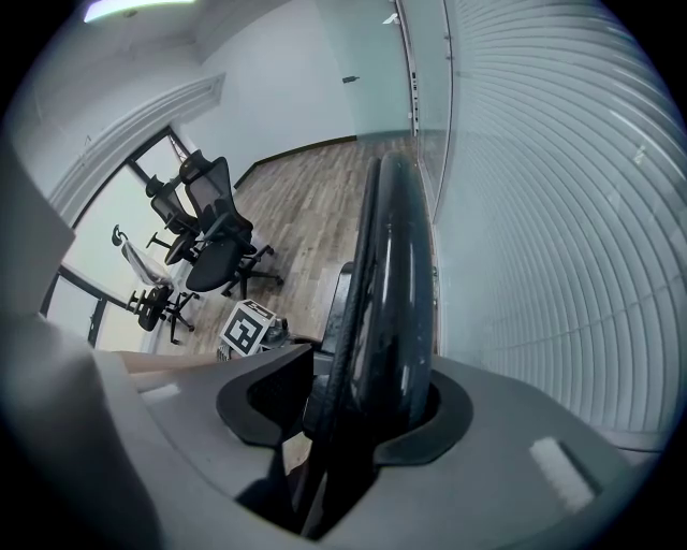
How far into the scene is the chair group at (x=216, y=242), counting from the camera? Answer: Approximately 0.962m
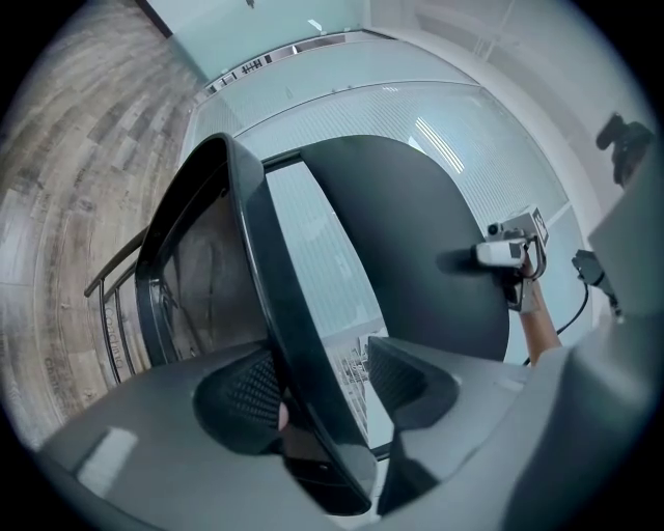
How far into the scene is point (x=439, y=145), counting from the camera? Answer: Approximately 0.445m
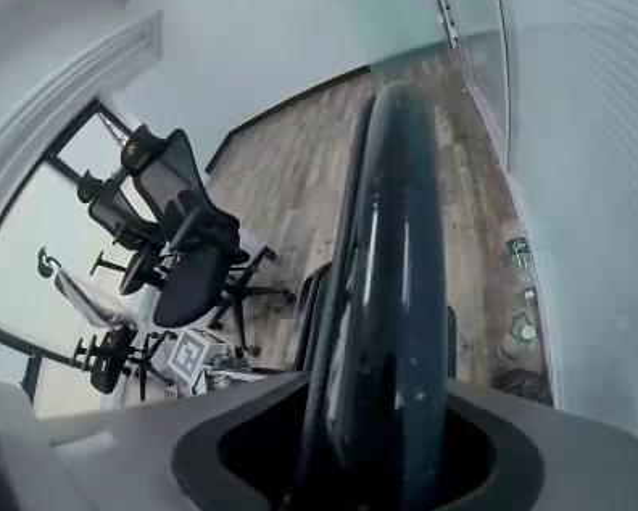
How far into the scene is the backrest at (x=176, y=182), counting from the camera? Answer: Approximately 1.051m
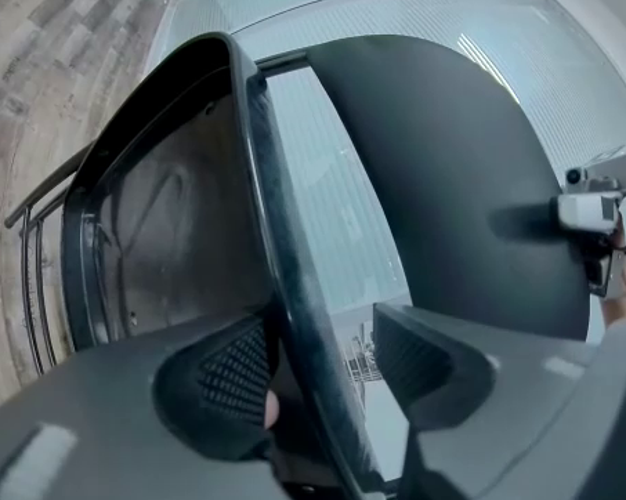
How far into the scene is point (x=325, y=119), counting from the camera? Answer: Approximately 0.459m
